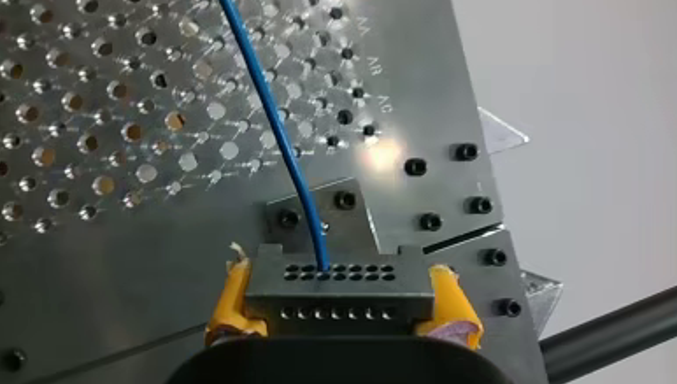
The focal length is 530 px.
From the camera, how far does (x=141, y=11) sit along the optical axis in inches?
9.67

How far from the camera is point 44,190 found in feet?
0.787

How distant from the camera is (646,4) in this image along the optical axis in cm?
32.9

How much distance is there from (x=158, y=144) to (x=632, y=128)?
28.1 centimetres

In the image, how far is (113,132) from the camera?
0.805 ft

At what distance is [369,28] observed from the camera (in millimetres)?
270

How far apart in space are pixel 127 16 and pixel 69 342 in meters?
0.154

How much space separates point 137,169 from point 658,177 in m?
0.315

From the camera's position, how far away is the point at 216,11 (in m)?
0.253

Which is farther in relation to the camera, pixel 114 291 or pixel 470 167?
pixel 470 167

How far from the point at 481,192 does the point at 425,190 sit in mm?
32

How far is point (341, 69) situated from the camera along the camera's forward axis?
26.7cm

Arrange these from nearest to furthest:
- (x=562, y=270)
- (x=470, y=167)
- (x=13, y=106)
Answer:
(x=13, y=106) → (x=470, y=167) → (x=562, y=270)

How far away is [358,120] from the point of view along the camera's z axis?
10.67 inches

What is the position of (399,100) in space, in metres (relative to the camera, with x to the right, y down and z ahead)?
(0.031, -0.047, 0.275)

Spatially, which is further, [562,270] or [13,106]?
[562,270]

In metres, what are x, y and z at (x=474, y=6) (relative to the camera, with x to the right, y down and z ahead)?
(0.073, -0.100, 0.291)

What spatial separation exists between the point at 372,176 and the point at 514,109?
0.098 m

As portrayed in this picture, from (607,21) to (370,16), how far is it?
15.4 cm

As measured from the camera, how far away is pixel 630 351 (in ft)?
1.135

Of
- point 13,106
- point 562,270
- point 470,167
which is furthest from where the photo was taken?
point 562,270

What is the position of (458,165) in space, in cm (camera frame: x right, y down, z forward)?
(6.4, -1.4, 28.4)
